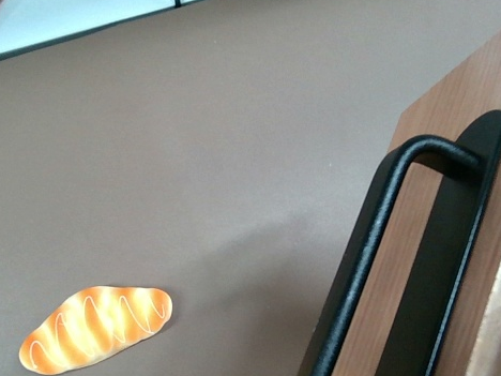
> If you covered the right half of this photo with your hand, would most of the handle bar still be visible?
No.
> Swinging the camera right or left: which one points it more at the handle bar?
Right.
